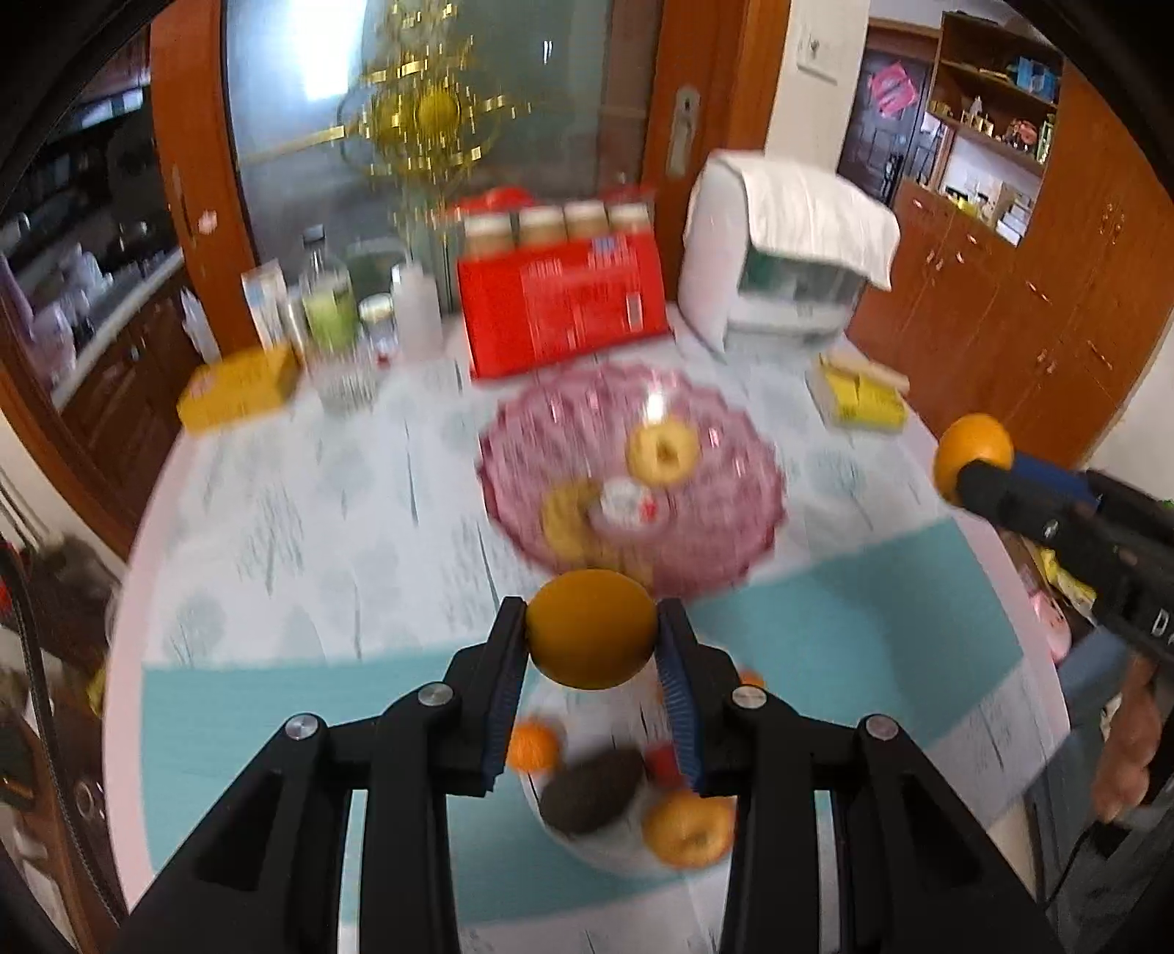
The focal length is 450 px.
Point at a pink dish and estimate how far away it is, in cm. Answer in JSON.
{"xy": [569, 428], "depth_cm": 46.6}
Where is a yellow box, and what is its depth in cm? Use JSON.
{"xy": [250, 382], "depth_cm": 46.8}
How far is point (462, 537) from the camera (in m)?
0.411
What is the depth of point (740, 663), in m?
0.353
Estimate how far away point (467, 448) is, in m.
0.480
